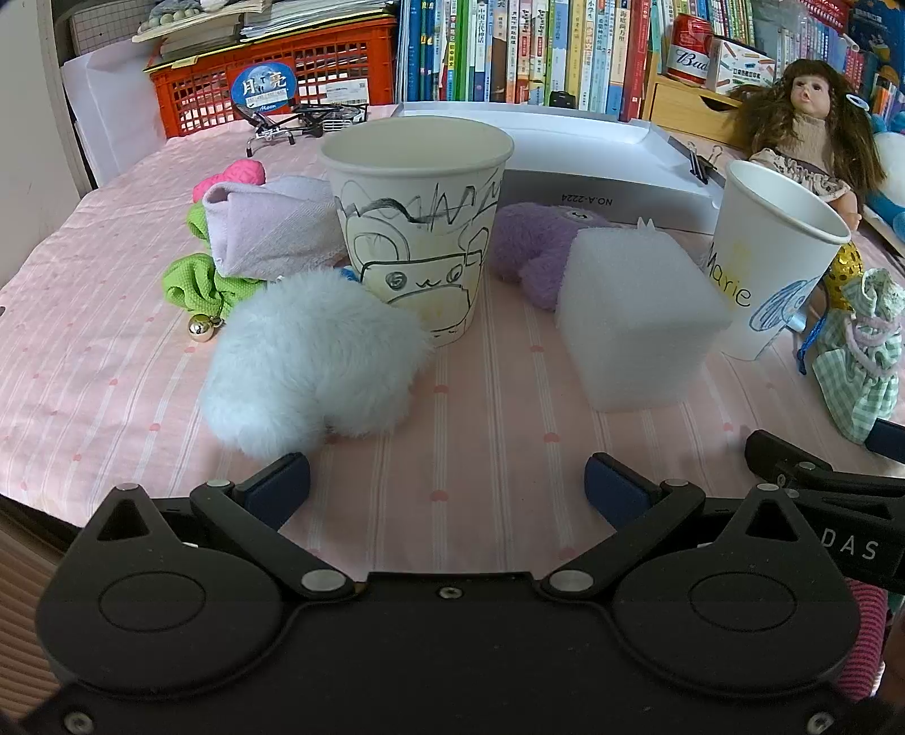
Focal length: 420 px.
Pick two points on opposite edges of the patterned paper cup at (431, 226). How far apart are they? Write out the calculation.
True span: about 6.1 cm
Edge pixels: (336, 203), (488, 241)
Span in pixels = sqrt((488 - 336)^2 + (241 - 203)^2) = 157 px
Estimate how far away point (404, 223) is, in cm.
14.3
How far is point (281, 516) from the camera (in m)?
0.12
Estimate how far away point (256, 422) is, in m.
0.13
